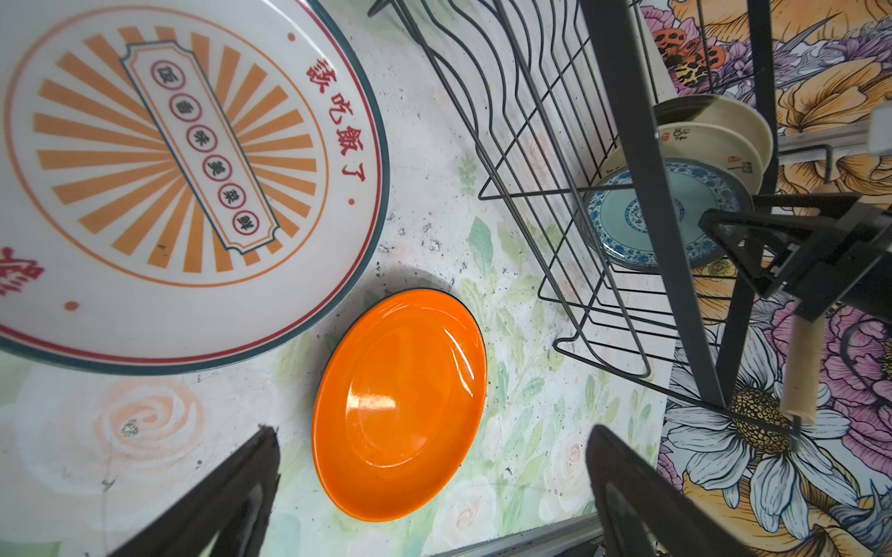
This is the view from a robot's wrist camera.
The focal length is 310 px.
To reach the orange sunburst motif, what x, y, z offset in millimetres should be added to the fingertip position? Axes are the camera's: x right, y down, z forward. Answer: -129, -81, 31
